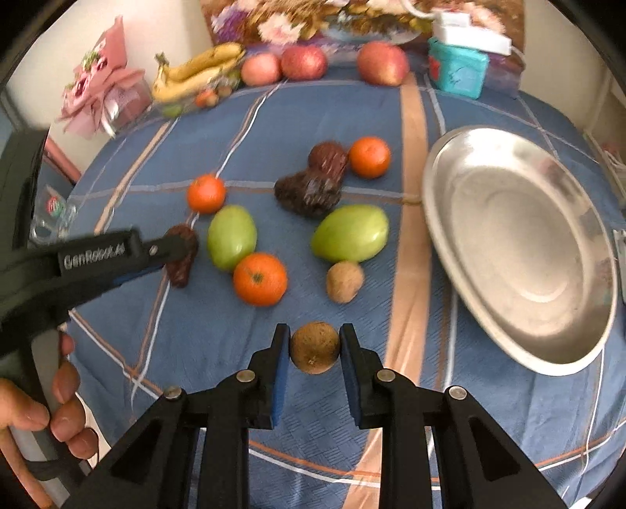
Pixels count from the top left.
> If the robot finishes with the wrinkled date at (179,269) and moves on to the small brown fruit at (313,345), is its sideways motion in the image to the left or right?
right
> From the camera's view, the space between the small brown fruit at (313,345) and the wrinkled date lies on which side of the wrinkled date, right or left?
right
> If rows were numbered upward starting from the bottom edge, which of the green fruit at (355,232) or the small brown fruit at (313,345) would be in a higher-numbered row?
the green fruit
